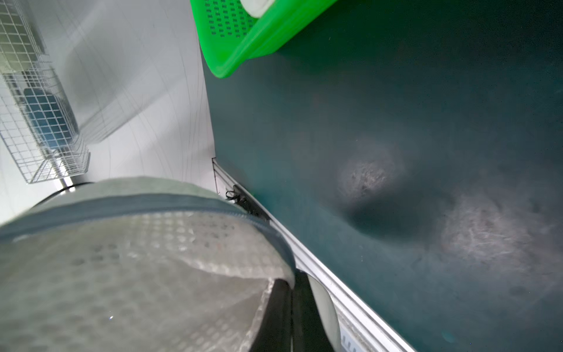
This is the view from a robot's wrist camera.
- How far does pixel (271, 101) sit from pixel (472, 322)? Answer in centimetres. Reply in plain English.
- About 37.0 centimetres.
- What's the 3D distance pixel (323, 140) to pixel (297, 48)? Answer in centimetres. Reply in plain English.
- Somewhere around 13.0 centimetres.
- Between pixel (369, 50) and pixel (188, 156), how far is it? Answer in centimetres. Reply in plain English.
- 66.3 centimetres
- Camera-to-pixel (297, 48) range? Answer in centimetres. Reply in plain English.
- The depth is 28.6 centimetres.
- How far away from the viewer does pixel (369, 50) sit? Answer in centimetres. Reply in plain English.
- Roughly 20.7 centimetres.
- How far away does pixel (323, 140) sit from the point where this was shot? Answer in centimetres. Reply in plain English.
- It's roughly 28.4 centimetres from the lens.
- Can you tell if pixel (472, 322) is more than 10 centimetres away from the camera?
- Yep.
- Compared to pixel (271, 101), how much farther from the lens is pixel (188, 156)? Answer in centimetres. Reply in plain English.
- Pixel (188, 156) sits 33.3 centimetres further back.
